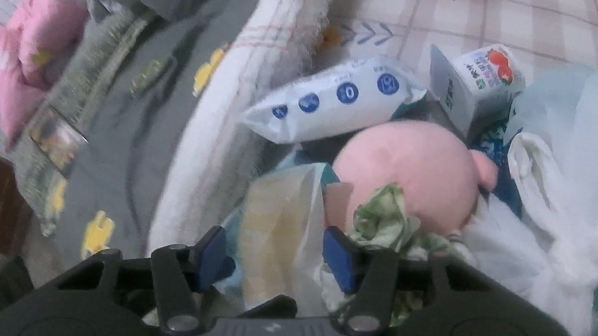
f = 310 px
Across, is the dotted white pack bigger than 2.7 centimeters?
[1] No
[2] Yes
2
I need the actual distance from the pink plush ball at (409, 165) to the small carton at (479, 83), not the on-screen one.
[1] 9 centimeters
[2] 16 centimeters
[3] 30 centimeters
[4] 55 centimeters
1
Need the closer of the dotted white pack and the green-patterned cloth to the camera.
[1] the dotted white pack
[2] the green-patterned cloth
2
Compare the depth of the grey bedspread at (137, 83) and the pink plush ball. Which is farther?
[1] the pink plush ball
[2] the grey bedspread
2
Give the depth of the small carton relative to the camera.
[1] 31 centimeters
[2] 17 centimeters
2
